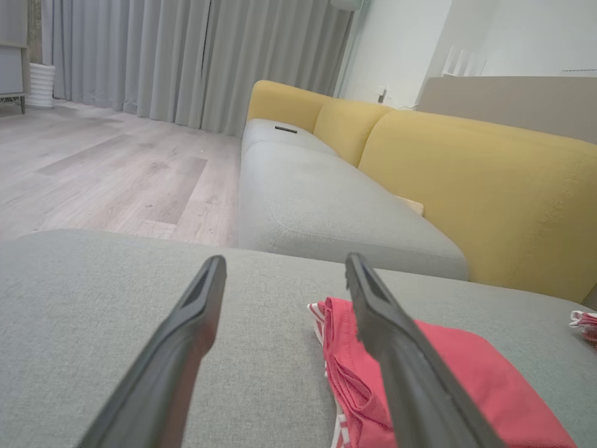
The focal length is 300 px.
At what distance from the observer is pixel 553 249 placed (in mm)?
729

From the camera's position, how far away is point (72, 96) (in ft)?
10.545

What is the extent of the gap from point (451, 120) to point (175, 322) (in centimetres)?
132.9

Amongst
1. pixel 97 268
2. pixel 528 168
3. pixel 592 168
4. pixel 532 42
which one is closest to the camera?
pixel 97 268

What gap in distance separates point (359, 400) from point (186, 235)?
1109 mm

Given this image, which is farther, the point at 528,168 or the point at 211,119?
the point at 211,119

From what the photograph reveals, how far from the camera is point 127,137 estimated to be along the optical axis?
7.888ft

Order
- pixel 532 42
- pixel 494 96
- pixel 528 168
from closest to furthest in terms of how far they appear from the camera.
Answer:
pixel 528 168 → pixel 494 96 → pixel 532 42

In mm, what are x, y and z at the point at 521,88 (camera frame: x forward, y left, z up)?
(1199, -857, 523)

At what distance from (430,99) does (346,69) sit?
72.15 inches

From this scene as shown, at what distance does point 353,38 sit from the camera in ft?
10.922

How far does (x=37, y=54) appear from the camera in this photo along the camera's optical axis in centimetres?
247.8

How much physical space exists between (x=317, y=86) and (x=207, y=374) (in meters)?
3.816

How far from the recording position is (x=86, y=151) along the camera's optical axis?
5.991 ft

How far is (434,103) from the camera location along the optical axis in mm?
1738

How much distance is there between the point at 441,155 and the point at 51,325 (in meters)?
1.156

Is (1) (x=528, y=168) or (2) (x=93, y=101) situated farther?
(2) (x=93, y=101)

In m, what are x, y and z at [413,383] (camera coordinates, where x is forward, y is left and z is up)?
(0.062, -0.024, -0.033)

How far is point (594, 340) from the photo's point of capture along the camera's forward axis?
1.436 feet

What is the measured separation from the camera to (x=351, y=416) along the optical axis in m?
0.201

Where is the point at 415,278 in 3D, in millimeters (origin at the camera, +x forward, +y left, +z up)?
(518, -196, -92)

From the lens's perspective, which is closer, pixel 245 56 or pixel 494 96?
pixel 494 96

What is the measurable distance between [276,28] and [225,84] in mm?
800
